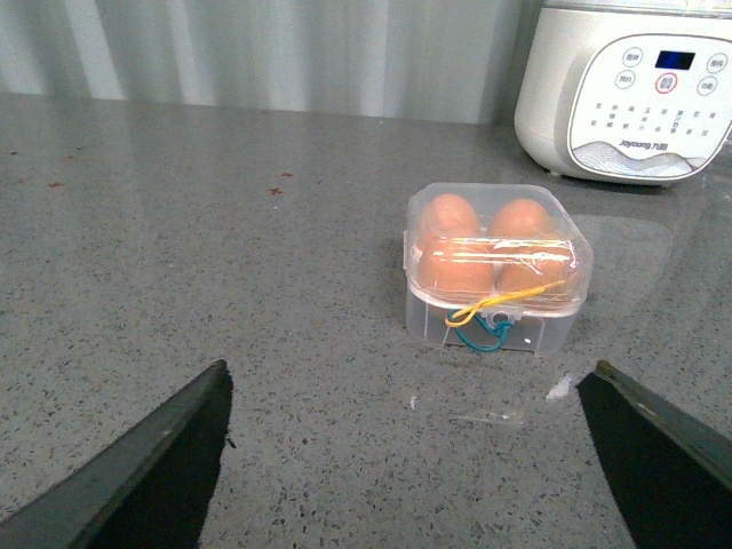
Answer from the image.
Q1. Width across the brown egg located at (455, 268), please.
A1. 3.9 cm

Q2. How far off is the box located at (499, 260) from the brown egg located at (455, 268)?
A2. 2.5 cm

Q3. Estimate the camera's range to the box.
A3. 24.3 cm

